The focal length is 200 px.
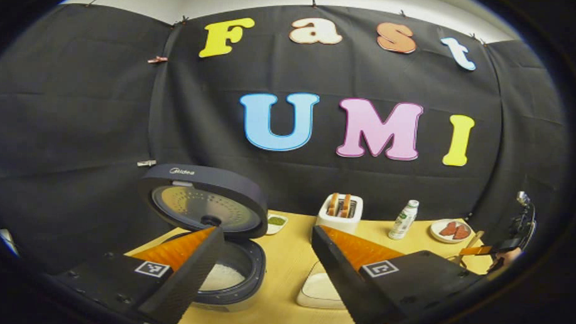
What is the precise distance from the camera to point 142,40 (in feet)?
2.11

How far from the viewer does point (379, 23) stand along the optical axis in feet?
1.96

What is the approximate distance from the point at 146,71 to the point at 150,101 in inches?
7.63

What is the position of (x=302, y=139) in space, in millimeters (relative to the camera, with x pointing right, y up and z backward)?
(61, 107, -822)

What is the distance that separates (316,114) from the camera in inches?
30.63

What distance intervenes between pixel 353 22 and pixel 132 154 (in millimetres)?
1278

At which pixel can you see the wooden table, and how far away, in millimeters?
[288, 260], 510 millimeters

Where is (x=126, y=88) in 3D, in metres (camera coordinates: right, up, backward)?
(-0.779, 0.398, -0.673)

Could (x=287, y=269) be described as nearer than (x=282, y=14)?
Yes

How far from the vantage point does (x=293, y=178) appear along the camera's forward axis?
2.834 ft

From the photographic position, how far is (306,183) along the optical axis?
0.86 metres

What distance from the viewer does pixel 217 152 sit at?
2.895 ft

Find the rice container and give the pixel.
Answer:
(320, 291)

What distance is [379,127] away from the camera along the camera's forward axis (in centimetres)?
72.2

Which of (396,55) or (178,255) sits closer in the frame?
(178,255)

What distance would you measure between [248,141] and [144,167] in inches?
24.32

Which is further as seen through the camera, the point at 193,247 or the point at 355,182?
the point at 355,182

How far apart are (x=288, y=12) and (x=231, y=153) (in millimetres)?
808

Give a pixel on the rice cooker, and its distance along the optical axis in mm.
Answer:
[233,273], 408 mm

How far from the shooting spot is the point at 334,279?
0.10m
